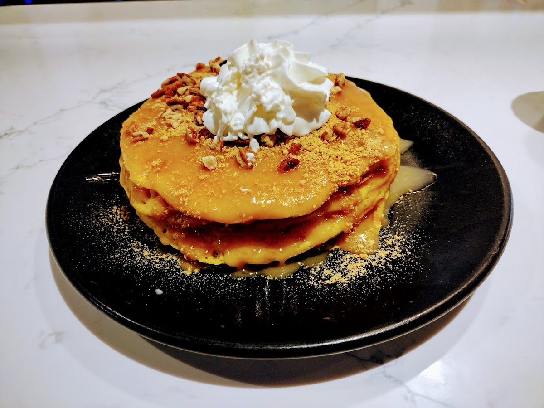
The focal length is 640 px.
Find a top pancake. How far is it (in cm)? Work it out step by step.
Position in the image: (264, 179)
Edges: (129, 170), (395, 153)
Size in the image = sqrt((395 - 129)^2 + (170 - 153)^2) = 267 px
True size ≈ 15.3 cm
Depth = focal length * true size / size in the image = 640 * 15.3 / 267 = 36.7 cm
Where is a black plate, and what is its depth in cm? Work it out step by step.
Position in the image: (288, 303)
Edges: (66, 274), (507, 231)
Size in the image = sqrt((507 - 66)^2 + (274 - 231)^2) = 443 px
True size ≈ 24.1 cm
Depth = focal length * true size / size in the image = 640 * 24.1 / 443 = 34.8 cm
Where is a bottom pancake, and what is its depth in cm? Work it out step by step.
Position in the image: (272, 232)
Edges: (148, 225), (383, 215)
Size in the image = sqrt((383 - 148)^2 + (225 - 215)^2) = 235 px
True size ≈ 13.6 cm
Depth = focal length * true size / size in the image = 640 * 13.6 / 235 = 37.0 cm
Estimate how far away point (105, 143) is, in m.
0.450
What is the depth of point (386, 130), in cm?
39.5
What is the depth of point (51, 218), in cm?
37.6
